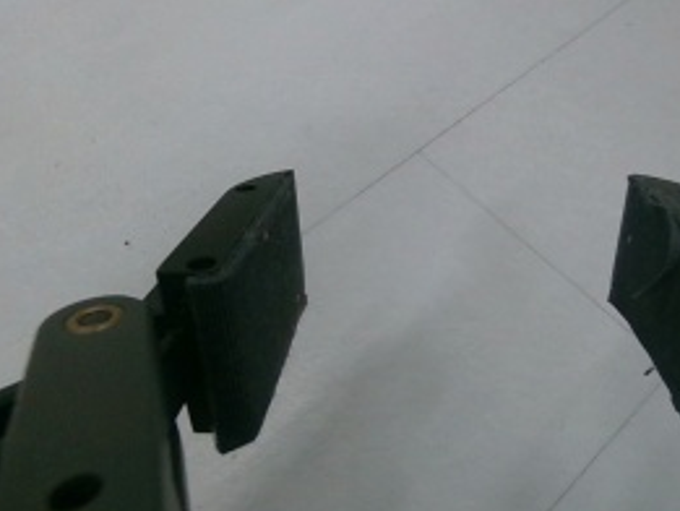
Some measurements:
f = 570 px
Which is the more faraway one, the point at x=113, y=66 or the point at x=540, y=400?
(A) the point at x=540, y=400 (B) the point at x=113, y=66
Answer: (B) the point at x=113, y=66
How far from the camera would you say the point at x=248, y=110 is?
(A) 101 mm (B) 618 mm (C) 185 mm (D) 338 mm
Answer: (C) 185 mm
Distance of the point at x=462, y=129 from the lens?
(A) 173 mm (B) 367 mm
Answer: (A) 173 mm
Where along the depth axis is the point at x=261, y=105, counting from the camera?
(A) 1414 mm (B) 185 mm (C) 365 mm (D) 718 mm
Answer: (B) 185 mm
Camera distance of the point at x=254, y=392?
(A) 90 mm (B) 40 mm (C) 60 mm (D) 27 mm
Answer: (A) 90 mm
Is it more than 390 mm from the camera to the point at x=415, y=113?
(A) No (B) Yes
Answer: (A) No
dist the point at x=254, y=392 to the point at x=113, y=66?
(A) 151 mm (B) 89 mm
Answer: (A) 151 mm
